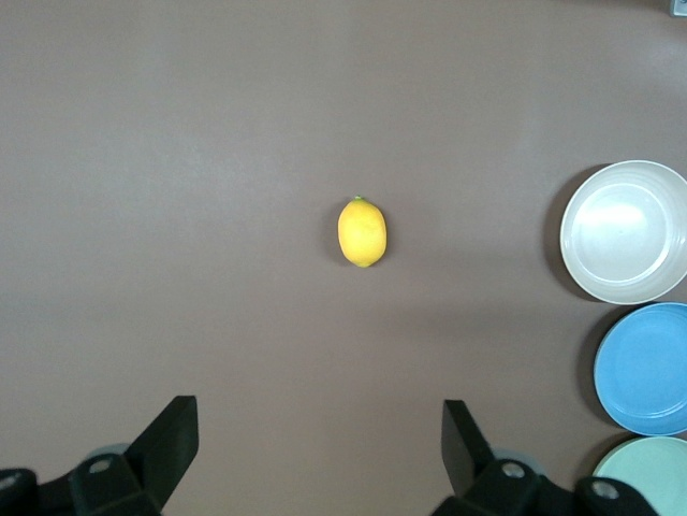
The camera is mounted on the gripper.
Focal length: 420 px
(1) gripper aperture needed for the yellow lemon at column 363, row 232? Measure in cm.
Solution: A gripper closing on the yellow lemon at column 363, row 232 needs an opening of about 6.3cm.
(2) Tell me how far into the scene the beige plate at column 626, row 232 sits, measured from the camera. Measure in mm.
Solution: From where the picture was taken, the beige plate at column 626, row 232 is about 580mm away.
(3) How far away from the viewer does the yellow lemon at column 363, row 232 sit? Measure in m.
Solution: The distance between the lens and the yellow lemon at column 363, row 232 is 0.523m.
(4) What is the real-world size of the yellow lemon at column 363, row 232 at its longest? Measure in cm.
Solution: The length of the yellow lemon at column 363, row 232 is about 8.9cm.
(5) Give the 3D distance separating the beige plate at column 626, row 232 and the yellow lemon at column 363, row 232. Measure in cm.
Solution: Going straight from the beige plate at column 626, row 232 to the yellow lemon at column 363, row 232 covers 37.7cm.
